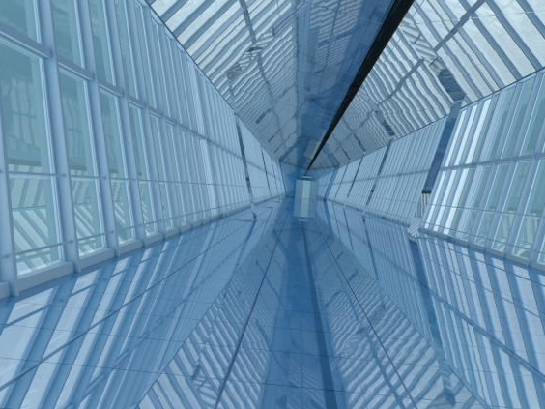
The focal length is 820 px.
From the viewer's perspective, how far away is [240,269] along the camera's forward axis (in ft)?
36.7

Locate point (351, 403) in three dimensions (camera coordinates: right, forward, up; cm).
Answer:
(41, 476, -96)

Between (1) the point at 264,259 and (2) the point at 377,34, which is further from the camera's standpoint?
(2) the point at 377,34

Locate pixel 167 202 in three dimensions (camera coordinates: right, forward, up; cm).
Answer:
(-316, 2625, 11)

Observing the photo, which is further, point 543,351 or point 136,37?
point 136,37

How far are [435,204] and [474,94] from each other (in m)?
3.52

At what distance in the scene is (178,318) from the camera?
6.93 metres

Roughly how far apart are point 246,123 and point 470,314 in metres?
36.6

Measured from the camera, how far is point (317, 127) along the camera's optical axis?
119 ft

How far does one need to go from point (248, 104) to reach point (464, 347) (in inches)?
1149

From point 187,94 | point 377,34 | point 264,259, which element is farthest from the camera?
point 187,94

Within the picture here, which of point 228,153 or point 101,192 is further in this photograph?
point 228,153

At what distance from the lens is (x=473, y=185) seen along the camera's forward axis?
25075 millimetres

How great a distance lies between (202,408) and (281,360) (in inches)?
53.8

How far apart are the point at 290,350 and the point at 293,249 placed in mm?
9443

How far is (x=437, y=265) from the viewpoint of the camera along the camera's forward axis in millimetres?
15017

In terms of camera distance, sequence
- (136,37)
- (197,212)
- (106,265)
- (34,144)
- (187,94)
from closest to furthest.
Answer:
(106,265) → (136,37) → (197,212) → (187,94) → (34,144)

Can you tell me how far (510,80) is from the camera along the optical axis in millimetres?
22667

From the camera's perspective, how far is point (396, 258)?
1574 centimetres

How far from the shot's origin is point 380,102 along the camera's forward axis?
25026 millimetres

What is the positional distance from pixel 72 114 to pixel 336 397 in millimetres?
20419

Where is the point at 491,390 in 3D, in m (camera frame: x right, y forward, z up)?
(1.30, 5.40, -1.03)

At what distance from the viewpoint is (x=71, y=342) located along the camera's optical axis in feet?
18.5
